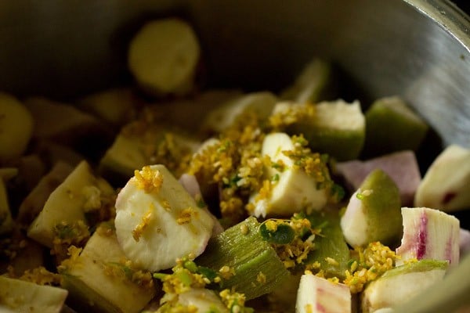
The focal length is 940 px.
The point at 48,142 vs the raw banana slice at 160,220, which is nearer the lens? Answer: The raw banana slice at 160,220 is closer.
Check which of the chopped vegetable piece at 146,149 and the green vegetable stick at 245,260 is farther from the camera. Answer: Probably the chopped vegetable piece.
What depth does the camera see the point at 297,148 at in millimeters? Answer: Somewhere near 314mm.
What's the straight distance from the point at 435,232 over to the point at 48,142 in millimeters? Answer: Straight line: 147mm.
